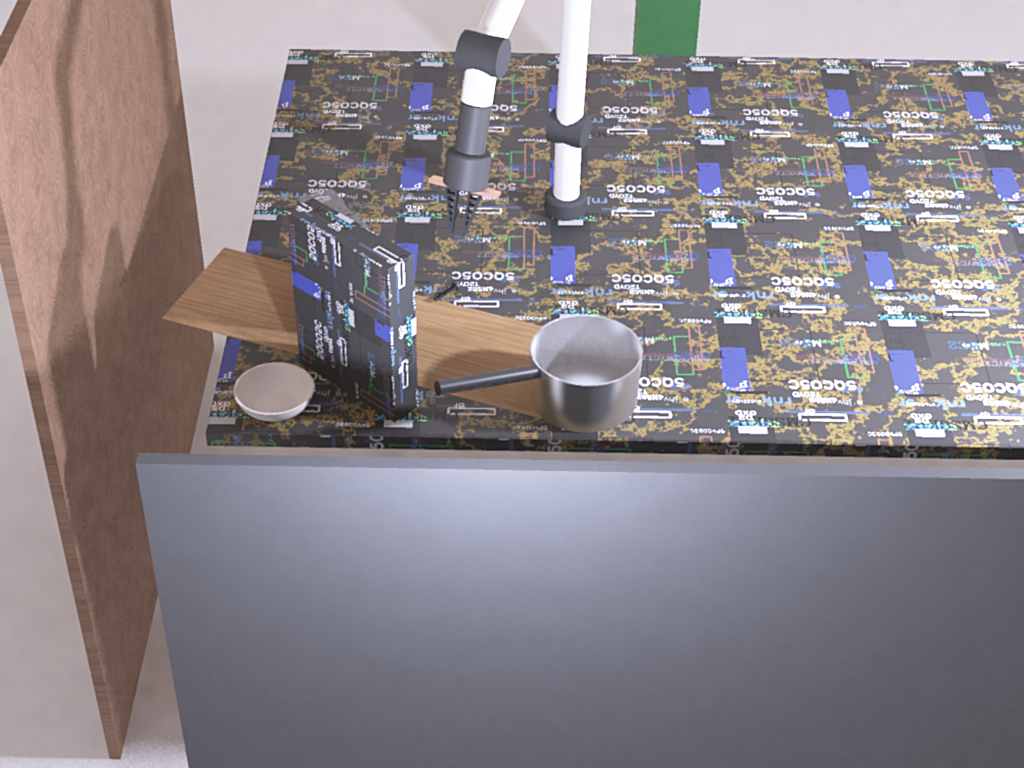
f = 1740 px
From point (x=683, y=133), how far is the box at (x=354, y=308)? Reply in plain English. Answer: Around 0.97m, point to point.
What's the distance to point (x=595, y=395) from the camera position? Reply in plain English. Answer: Somewhere near 2.58m.
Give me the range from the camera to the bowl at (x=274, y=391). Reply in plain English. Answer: That's 2.69m.
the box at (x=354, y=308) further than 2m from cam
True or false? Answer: True.
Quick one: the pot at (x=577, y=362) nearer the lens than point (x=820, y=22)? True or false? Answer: True.
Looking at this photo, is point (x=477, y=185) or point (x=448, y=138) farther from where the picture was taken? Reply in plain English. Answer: The more distant is point (x=448, y=138).
